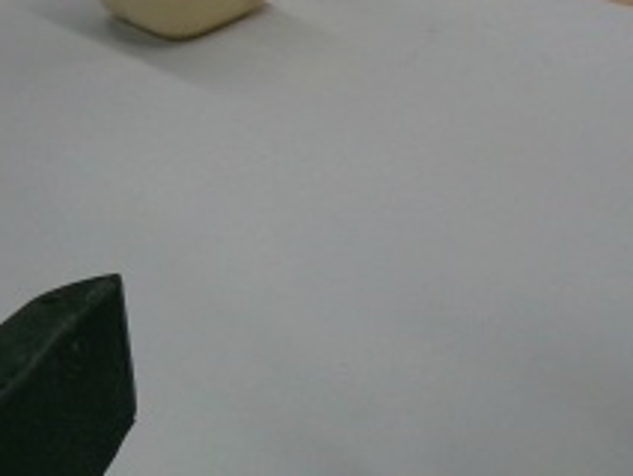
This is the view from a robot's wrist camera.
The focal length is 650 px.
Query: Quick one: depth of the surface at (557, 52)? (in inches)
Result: 13 in
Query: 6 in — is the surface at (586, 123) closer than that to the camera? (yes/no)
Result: no
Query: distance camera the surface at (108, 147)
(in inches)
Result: 11 in
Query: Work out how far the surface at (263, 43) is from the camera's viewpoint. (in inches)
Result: 14 in
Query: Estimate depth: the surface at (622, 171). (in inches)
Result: 10 in
